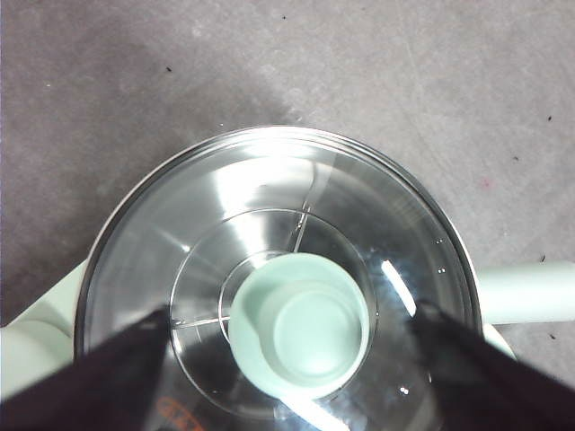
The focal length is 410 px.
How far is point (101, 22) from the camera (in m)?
0.311
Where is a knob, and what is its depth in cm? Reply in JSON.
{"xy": [298, 324], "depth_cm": 11.7}
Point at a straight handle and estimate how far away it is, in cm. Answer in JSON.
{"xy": [530, 291], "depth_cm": 20.3}
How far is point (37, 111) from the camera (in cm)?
29.4
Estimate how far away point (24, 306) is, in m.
0.274
